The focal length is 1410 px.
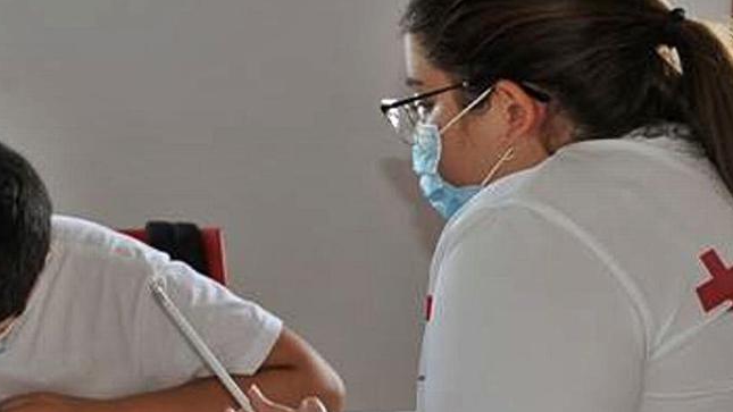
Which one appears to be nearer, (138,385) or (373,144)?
(138,385)

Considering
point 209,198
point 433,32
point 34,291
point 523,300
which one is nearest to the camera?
point 523,300

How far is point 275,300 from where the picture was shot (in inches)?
102

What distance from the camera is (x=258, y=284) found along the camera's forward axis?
8.47 ft

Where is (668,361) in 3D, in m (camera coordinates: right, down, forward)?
(0.24, 0.12, 1.10)

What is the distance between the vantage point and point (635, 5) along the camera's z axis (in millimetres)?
1228

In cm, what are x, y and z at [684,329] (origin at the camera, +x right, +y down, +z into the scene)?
(25, 10, 109)

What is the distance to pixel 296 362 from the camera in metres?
1.69

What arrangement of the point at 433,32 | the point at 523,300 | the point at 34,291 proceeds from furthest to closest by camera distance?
the point at 34,291
the point at 433,32
the point at 523,300

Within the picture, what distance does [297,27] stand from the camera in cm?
250

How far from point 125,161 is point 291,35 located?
1.21 feet

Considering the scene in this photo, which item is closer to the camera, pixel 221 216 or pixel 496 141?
pixel 496 141

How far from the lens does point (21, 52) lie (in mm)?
2449

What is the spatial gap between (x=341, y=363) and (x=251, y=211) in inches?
13.1

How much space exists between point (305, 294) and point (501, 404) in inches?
61.4

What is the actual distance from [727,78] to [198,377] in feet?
2.50

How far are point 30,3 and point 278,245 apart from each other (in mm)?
608

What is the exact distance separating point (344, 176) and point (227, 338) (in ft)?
3.01

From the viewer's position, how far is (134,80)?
2.49m

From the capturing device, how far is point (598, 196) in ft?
3.66

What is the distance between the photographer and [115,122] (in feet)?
8.17

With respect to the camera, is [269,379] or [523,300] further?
[269,379]

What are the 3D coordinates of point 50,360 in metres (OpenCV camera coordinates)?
(-0.38, 0.19, 1.69)
